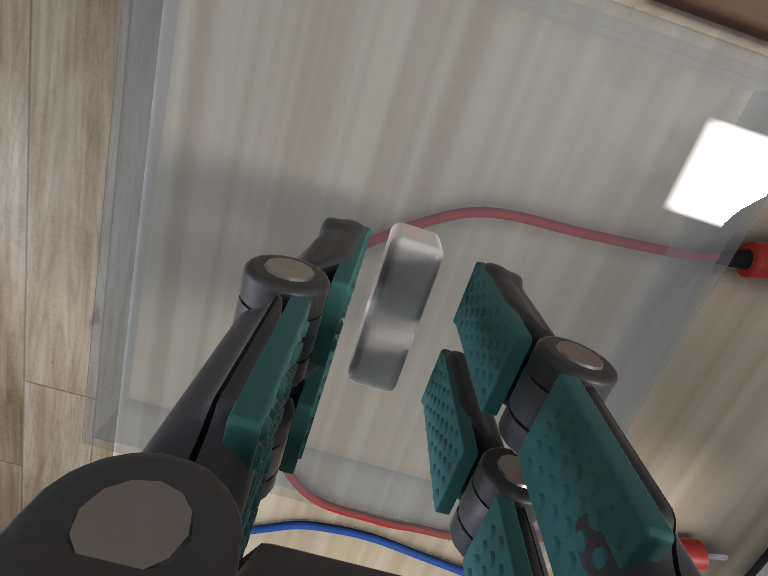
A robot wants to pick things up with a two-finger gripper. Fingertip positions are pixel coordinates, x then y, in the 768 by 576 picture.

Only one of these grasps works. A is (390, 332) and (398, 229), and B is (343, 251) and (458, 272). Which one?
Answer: B

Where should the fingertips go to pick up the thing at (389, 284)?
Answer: [[341, 267], [446, 298]]

